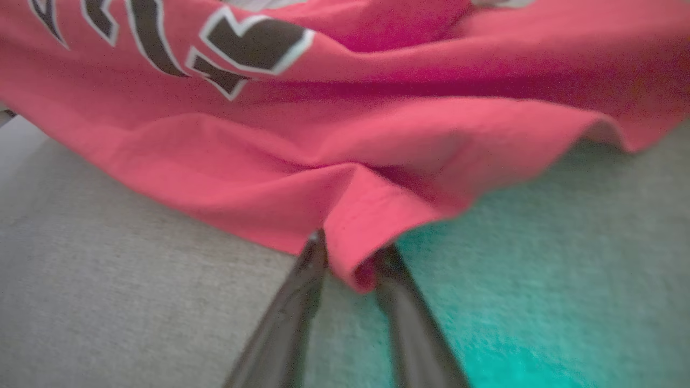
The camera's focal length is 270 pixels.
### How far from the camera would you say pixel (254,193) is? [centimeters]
approx. 10.4 cm

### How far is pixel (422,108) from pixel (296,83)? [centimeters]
approx. 5.8 cm

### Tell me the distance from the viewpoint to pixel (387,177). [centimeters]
approx. 9.9 cm

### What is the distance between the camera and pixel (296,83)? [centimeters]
approx. 11.6 cm

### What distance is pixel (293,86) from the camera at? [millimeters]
approx. 117 mm

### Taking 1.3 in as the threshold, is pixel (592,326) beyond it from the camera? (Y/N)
Y

